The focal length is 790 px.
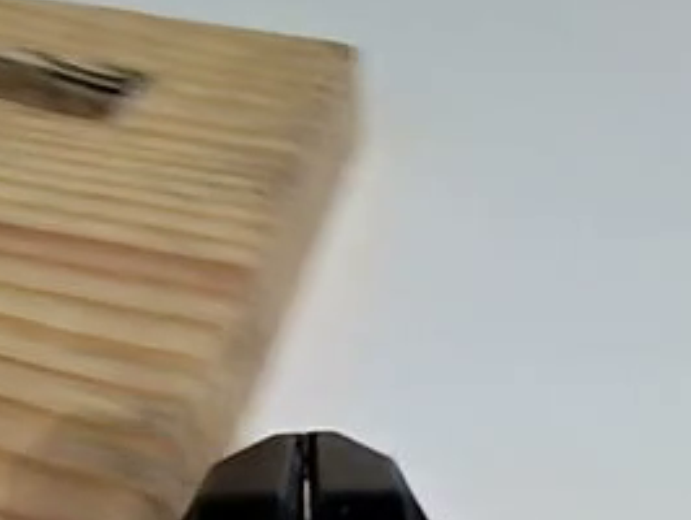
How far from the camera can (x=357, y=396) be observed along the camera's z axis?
0.119 meters

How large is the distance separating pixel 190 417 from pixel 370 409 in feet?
0.099

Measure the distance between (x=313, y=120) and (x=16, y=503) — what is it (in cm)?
7.6

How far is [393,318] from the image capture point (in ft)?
0.426

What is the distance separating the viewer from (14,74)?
0.483ft

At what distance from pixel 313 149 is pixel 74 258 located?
42 mm

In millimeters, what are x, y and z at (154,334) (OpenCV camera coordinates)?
(-26, 10, 106)

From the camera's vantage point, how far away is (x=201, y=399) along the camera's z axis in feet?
0.328

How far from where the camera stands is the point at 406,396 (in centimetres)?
11.9

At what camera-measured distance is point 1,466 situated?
9.3cm

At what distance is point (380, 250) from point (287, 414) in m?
0.037

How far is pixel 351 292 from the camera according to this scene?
134 millimetres

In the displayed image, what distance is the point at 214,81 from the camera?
0.143 meters

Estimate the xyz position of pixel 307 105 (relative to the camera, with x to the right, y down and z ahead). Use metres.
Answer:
(-0.006, -0.025, 0.138)

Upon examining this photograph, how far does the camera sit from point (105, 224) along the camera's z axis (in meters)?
0.120

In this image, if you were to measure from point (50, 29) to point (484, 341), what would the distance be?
0.100 metres

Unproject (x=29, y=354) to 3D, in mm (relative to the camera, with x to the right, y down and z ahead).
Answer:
(-42, 13, 104)
